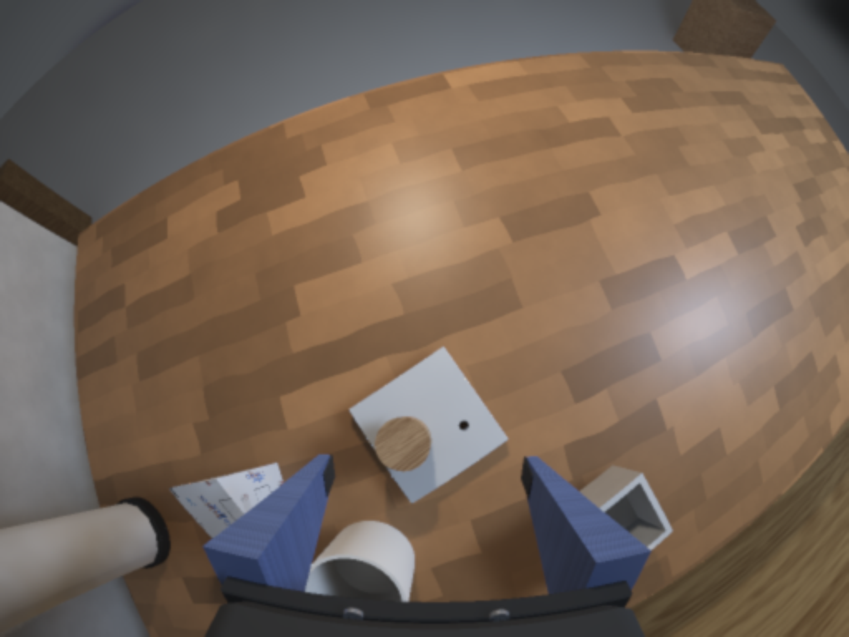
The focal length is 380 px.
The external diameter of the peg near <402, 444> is 4 cm.
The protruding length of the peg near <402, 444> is 4 cm.
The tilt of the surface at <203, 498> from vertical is 54°.
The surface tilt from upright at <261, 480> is 0°.
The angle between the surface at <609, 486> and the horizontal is 89°.
